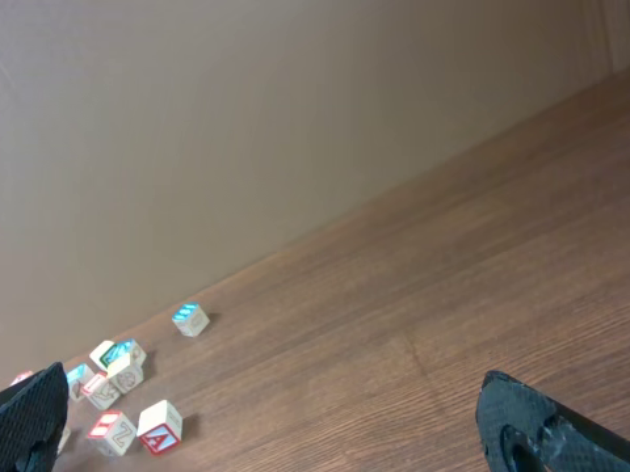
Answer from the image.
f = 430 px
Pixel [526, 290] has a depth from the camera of 0.359 metres.
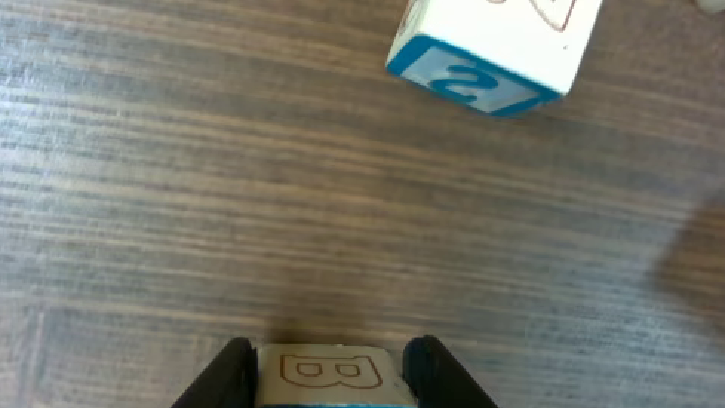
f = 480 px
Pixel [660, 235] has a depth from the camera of 0.124 metres.
